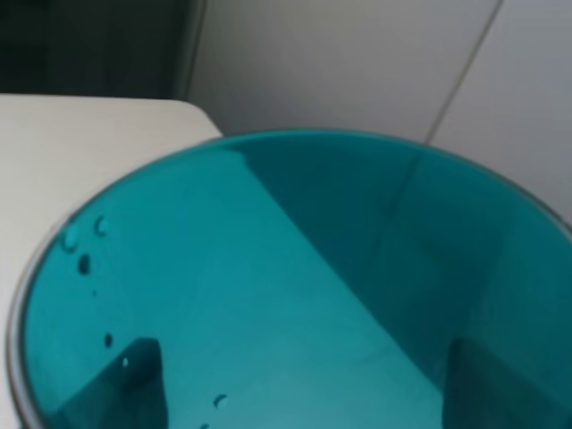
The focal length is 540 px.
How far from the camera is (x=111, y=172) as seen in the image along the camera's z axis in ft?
1.356
